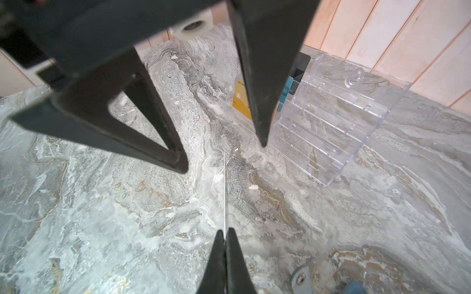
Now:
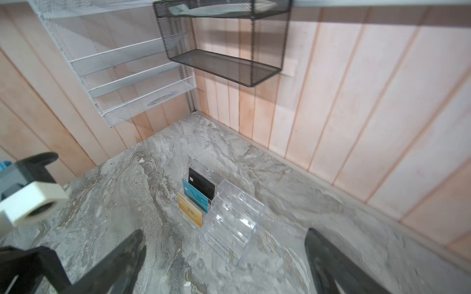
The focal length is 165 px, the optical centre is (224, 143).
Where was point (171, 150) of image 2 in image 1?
[212, 50]
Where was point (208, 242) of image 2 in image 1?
[278, 146]
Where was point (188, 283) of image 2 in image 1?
[255, 186]
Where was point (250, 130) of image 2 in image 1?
[321, 34]
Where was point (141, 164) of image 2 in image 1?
[175, 60]
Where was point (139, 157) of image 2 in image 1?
[171, 54]
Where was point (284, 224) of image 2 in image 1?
[389, 138]
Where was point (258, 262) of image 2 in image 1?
[357, 176]
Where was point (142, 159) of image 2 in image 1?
[175, 56]
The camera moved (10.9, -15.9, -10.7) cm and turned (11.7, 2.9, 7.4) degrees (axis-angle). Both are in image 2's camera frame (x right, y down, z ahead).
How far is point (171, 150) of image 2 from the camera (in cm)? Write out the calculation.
Same point in image 1: (212, 50)
Lens distortion: small, but non-square pixels can throw off triangulation
Depth by eye ≈ 59.2 cm
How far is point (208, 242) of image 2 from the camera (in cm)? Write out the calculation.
Same point in image 1: (278, 146)
Lens distortion: small, but non-square pixels can throw off triangulation
Depth by eye ≈ 36.5 cm
